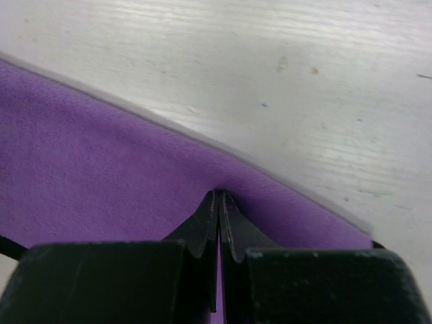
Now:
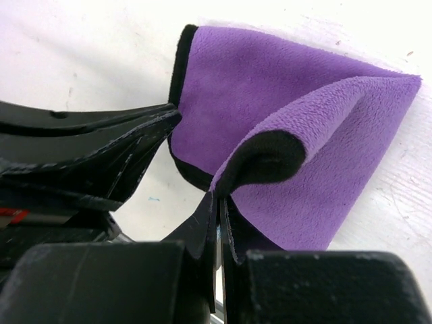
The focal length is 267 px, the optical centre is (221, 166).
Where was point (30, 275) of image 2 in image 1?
on the gripper
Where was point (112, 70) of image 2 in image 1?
out of view
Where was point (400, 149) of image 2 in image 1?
[153, 72]
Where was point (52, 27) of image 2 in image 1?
out of view
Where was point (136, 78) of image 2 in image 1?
out of view
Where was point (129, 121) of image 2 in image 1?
moved
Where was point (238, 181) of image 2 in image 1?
moved
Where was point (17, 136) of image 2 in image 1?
out of view
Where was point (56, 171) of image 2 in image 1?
out of view
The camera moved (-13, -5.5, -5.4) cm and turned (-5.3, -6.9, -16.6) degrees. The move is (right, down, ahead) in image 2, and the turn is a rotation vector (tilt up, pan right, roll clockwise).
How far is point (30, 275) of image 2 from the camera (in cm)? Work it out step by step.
Match in image 1: it moves with the camera, so can't triangulate
Depth ≈ 3.1 cm
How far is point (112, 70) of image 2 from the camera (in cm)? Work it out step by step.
Match in image 1: out of view, so can't triangulate
Depth ≈ 26.7 cm
